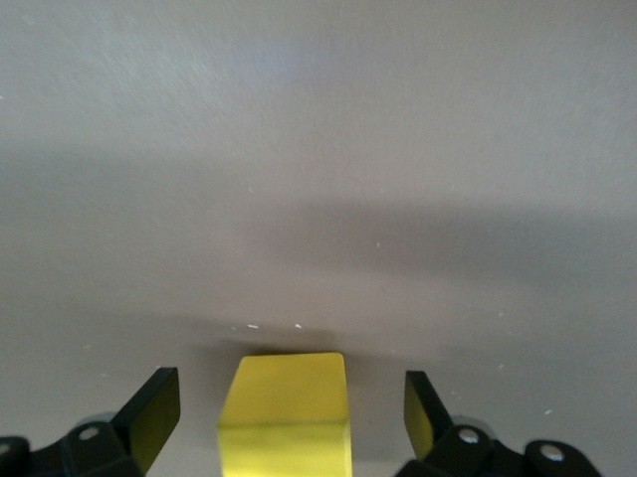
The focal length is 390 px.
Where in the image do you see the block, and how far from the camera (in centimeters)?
(287, 416), 14.3 centimeters

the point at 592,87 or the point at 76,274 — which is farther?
the point at 76,274

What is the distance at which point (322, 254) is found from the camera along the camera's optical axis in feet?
0.567

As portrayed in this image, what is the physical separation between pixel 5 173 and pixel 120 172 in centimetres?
5.3

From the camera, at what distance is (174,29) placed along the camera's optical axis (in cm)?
15.3

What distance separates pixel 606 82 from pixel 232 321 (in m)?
0.188

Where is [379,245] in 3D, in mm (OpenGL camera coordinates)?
(26, -3, -171)

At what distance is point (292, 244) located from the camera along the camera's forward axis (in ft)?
0.566

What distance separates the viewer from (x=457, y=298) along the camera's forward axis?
0.575 ft

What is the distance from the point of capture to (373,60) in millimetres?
153

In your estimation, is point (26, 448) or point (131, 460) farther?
point (26, 448)

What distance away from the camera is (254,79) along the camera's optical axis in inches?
6.16

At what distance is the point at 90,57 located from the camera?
15.7cm

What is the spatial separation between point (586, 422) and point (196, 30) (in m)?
0.253

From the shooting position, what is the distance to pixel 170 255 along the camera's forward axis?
0.176 metres

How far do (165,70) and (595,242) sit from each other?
0.197m

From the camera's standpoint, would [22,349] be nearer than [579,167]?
No

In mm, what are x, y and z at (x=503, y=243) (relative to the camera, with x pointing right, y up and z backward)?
(80, -2, -169)
